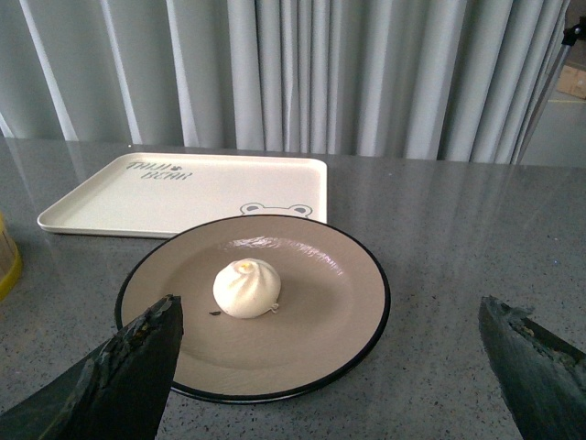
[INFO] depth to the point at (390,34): 60.1 centimeters
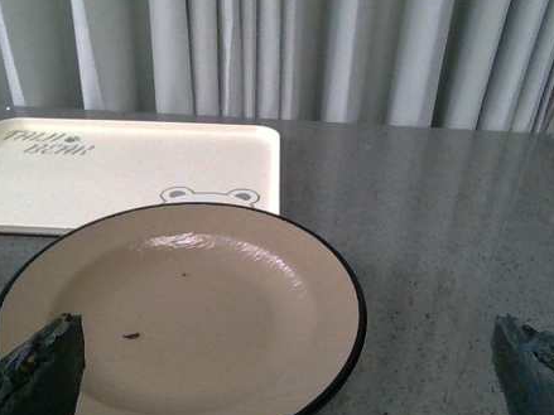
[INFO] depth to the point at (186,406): 28.0 centimeters
